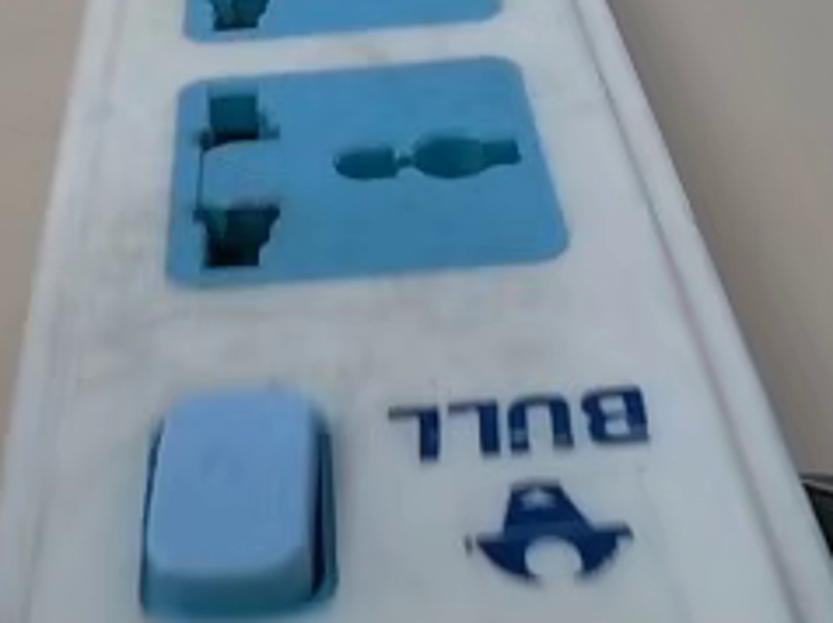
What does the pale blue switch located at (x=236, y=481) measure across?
1.1 cm
